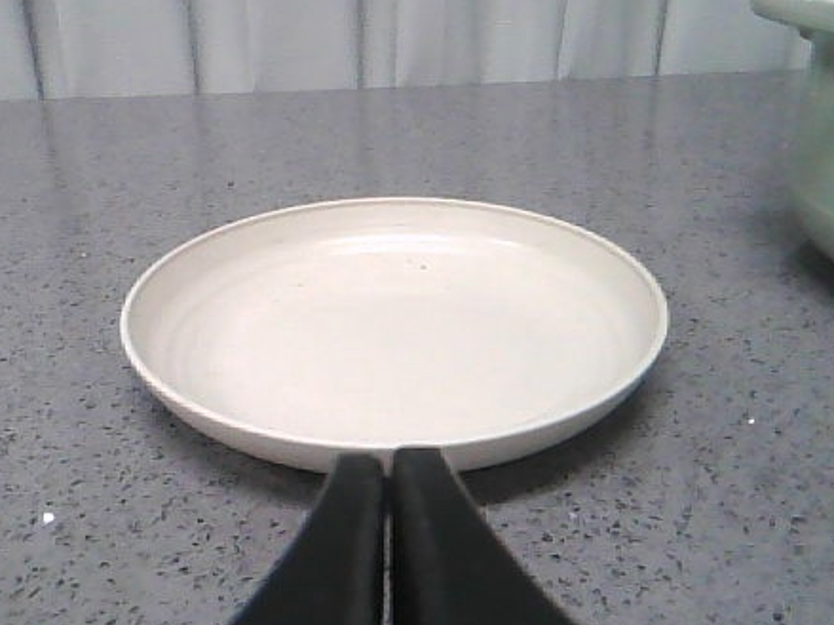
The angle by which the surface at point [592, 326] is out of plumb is 66 deg.
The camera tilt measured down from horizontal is 28 deg.
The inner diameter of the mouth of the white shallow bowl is 19 cm.
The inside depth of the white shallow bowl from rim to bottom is 2 cm.
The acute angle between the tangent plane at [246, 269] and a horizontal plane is 26 deg.
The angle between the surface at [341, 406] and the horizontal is 1 deg.
